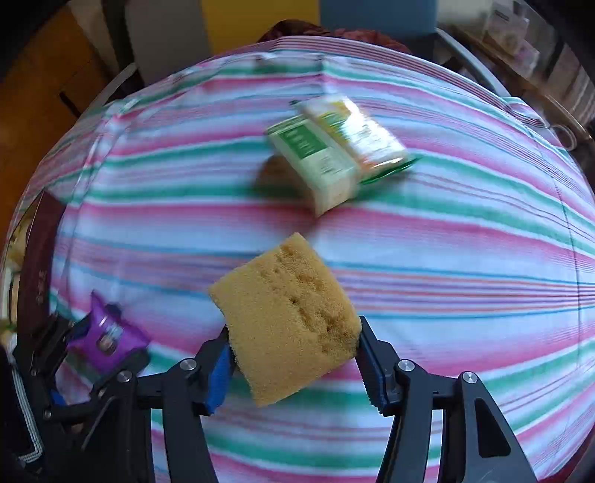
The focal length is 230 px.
how far between the yellow sponge near (286, 315) and pixel (120, 223)

About 18.3 centimeters, straight-line.

how far between pixel (202, 114) and pixel (256, 431)

About 28.7 centimeters, straight-line.

how far between pixel (135, 145) and pixel (299, 132)

About 21.0 centimeters, straight-line.

how far between pixel (304, 409) and pixel (380, 111)

About 24.9 centimeters, straight-line.

Which is at less depth: the yellow sponge near (286, 315) or pixel (202, 114)?

The yellow sponge near (286, 315) is closer.

Is pixel (299, 132) more distant from the camera than 27 centimeters? (yes/no)

No.

Tell me how far into the scene pixel (380, 111) sits, measured from the camera.

17.4 centimeters.

Between pixel (120, 223) and pixel (304, 409), what's closest to the camera?

That's pixel (304, 409).

